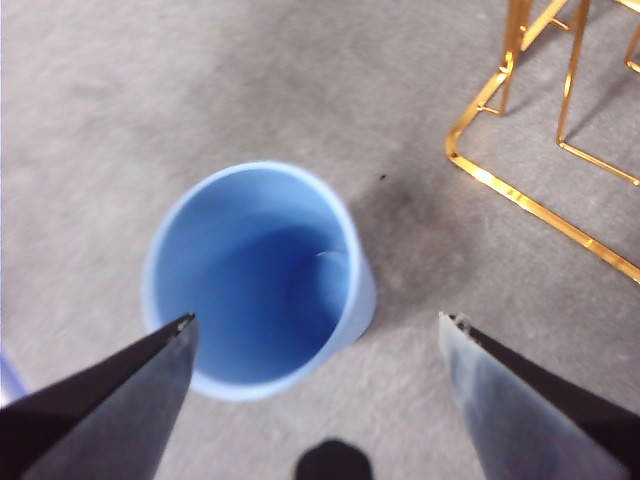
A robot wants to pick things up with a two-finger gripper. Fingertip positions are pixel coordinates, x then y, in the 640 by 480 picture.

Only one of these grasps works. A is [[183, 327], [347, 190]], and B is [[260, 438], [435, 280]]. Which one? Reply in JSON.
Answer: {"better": "A", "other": "slips"}

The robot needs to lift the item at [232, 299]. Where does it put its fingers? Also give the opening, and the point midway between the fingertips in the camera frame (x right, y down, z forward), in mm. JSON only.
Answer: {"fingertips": [[201, 354], [321, 173]], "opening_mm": 90, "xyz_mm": [-27, 10, 187]}

